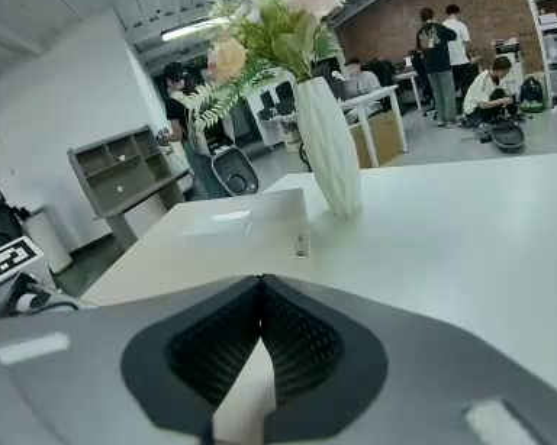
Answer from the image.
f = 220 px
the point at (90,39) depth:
1.4 meters
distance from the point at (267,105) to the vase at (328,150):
4.2 meters
